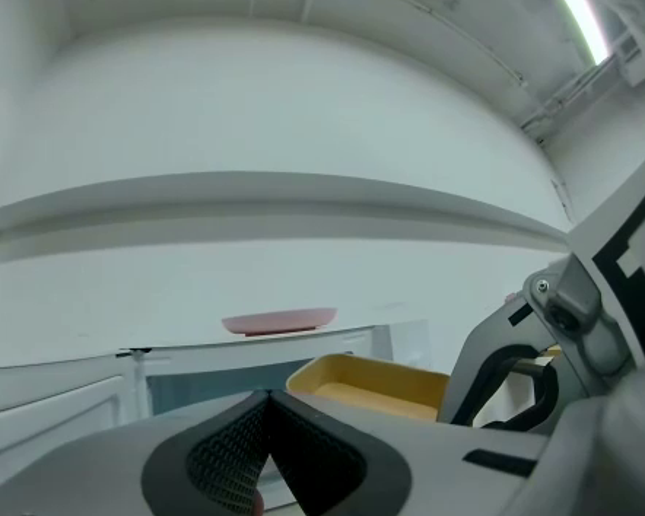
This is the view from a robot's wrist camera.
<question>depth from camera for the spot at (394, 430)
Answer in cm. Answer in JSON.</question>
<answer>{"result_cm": 6}</answer>
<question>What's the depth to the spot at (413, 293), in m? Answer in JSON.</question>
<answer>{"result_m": 0.91}</answer>
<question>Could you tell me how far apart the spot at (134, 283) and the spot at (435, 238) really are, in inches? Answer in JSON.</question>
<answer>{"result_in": 50}</answer>
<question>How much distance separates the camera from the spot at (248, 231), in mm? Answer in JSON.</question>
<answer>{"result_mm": 723}</answer>
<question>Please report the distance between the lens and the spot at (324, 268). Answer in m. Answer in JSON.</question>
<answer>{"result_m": 0.78}</answer>
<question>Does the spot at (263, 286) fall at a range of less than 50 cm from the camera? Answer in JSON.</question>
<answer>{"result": false}</answer>
